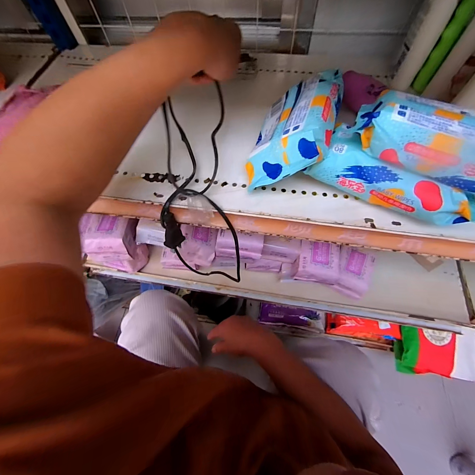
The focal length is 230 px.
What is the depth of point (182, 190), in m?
0.271
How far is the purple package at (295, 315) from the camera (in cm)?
75.8
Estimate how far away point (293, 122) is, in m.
0.250
